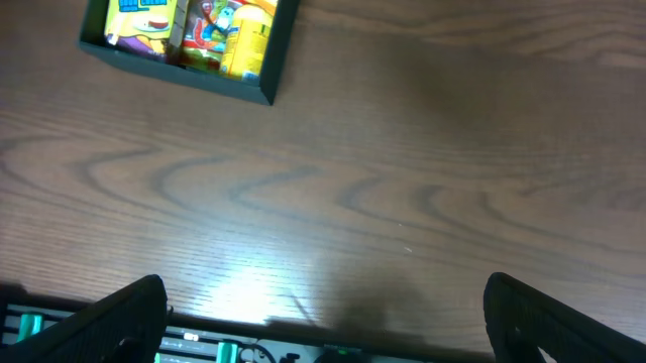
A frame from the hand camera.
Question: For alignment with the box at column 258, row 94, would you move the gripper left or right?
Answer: Left.

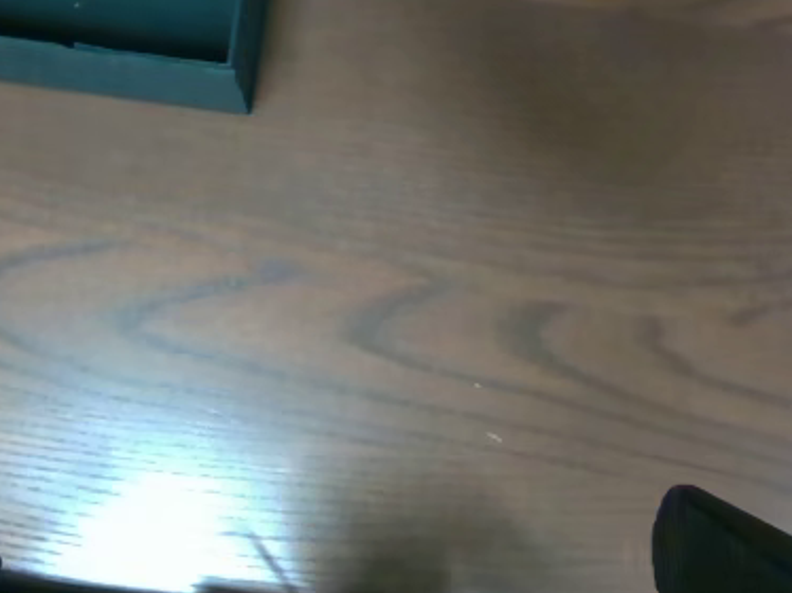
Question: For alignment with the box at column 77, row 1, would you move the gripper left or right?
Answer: Left.

